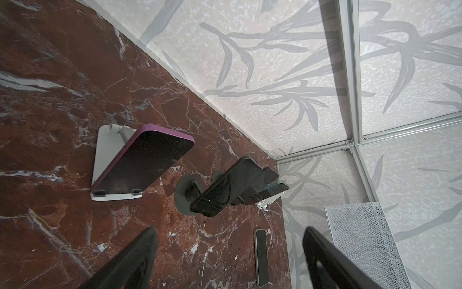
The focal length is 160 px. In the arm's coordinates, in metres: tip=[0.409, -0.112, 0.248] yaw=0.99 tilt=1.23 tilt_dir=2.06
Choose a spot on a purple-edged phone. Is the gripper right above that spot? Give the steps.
Purple-edged phone: pixel (156, 146)
Going straight down, the gripper lands at: (84, 241)
Offset right in the picture ≈ -0.003 m
Offset up in the picture ≈ 0.088 m
Picture right, in the arm's axes = (cos(yaw), sin(yaw)) = (cos(0.99), sin(0.99)) = (0.549, 0.836)
Picture up, in the arm's axes = (-sin(yaw), cos(yaw)) = (-0.836, 0.549)
Move = offset right × picture right + offset up × picture up = -0.003 × (0.549, 0.836) + 0.088 × (-0.836, 0.549) = (-0.075, 0.046) m
Target = tip + move = (0.409, -0.112) + (-0.075, 0.046) = (0.334, -0.066) m
Distance to move = √((-0.075)² + 0.046²) = 0.088 m
Lined up (within 0.02 m)? 0.088 ≥ 0.02, so no
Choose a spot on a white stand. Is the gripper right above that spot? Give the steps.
White stand: pixel (114, 134)
Going straight down, the gripper lands at: (84, 241)
Offset right in the picture ≈ -0.015 m (measured in the arm's xy plane; from this camera angle, the point appears right of the landing spot)
Offset up in the picture ≈ 0.142 m
Picture right, in the arm's axes = (cos(yaw), sin(yaw)) = (cos(0.99), sin(0.99)) = (0.549, 0.836)
Picture up, in the arm's axes = (-sin(yaw), cos(yaw)) = (-0.836, 0.549)
Move = offset right × picture right + offset up × picture up = -0.015 × (0.549, 0.836) + 0.142 × (-0.836, 0.549) = (-0.127, 0.065) m
Target = tip + move = (0.409, -0.112) + (-0.127, 0.065) = (0.282, -0.047) m
Distance to move = √((-0.127)² + 0.065²) = 0.143 m
Lined up (within 0.02 m)? 0.143 ≥ 0.02, so no
